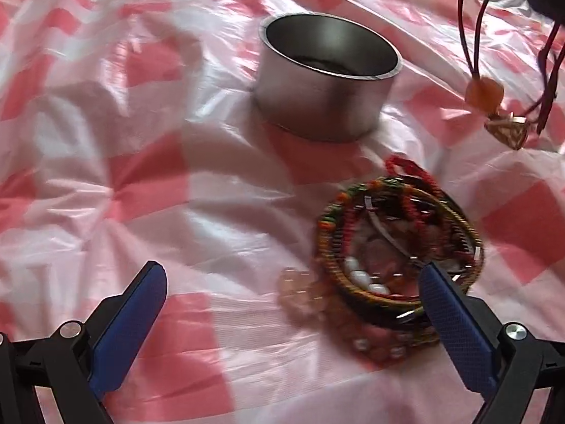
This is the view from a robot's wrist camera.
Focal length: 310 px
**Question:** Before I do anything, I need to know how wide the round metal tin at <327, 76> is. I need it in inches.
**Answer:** 3 inches

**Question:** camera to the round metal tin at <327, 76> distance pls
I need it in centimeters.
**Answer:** 17 centimeters

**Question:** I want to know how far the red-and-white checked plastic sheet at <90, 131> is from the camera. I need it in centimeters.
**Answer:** 18 centimeters

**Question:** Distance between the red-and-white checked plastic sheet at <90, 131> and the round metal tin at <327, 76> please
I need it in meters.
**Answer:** 0.16 meters

